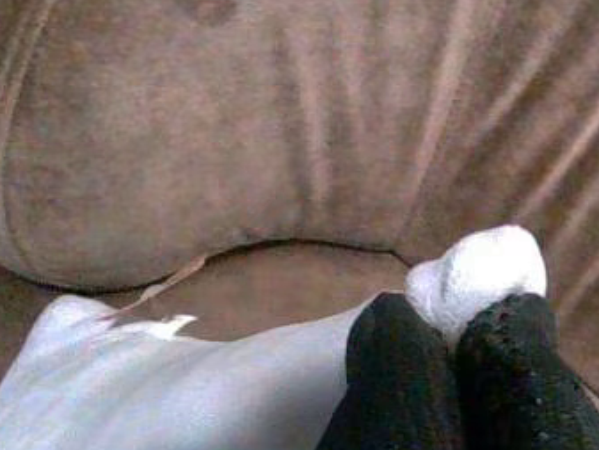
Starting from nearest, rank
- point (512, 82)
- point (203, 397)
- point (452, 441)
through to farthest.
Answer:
point (452, 441), point (203, 397), point (512, 82)

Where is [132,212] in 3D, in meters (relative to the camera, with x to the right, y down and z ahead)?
(-0.099, -0.007, 0.453)

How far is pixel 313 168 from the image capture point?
50.3 cm

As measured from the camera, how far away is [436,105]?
18.92 inches

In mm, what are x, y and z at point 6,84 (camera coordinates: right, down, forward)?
(-141, -68, 378)

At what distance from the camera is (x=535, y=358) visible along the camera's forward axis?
0.073 m

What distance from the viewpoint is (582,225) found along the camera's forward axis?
19.60 inches

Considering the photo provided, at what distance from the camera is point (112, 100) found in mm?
394

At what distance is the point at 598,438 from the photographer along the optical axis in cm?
6.3

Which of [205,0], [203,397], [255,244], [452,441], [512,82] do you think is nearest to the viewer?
[452,441]

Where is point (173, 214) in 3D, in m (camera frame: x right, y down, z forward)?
(-0.079, -0.006, 0.473)

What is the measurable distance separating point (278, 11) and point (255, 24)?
0.049 feet

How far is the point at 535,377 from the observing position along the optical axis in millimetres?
69

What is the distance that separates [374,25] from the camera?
43.5 cm

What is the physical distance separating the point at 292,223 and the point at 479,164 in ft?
0.481

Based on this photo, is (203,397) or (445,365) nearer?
(445,365)

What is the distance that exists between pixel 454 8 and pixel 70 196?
25.1cm

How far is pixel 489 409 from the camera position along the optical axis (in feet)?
0.227

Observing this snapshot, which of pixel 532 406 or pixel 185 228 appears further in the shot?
pixel 185 228

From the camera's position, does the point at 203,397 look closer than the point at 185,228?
Yes

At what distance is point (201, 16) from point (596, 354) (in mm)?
393
